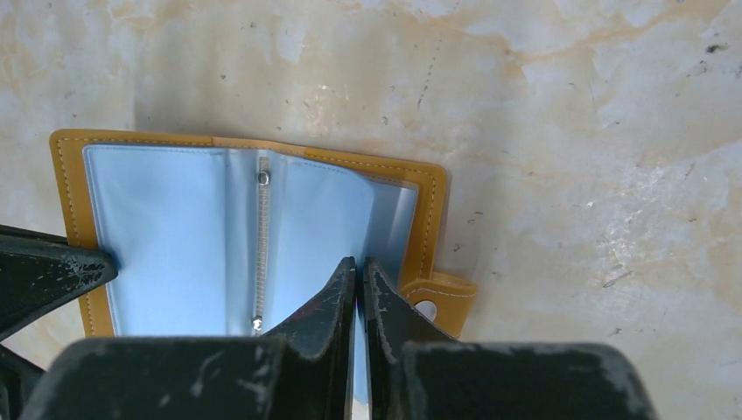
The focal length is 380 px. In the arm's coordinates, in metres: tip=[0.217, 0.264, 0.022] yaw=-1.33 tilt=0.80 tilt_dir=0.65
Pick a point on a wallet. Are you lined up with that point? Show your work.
Wallet: at (225, 218)
Spot straight below the gripper: (370, 258)
Error right in the image: about -0.058 m
Error up in the image: about 0.016 m
Image right, in the arm's axes = (cos(yaw), sin(yaw)) = (cos(-1.33), sin(-1.33)) = (0.238, -0.971)
Image up, in the arm's axes = (-sin(yaw), cos(yaw)) = (0.971, 0.238)
Move = error right * image right + error up * image up = -0.058 * (0.238, -0.971) + 0.016 * (0.971, 0.238) = (0.002, 0.060) m
New position = tip + move = (0.217, 0.264) + (0.002, 0.060) = (0.219, 0.324) m
Distance to move = sqrt(0.002^2 + 0.060^2) = 0.060 m
Lined up (within 0.02 m)? 0.060 >= 0.02, so no
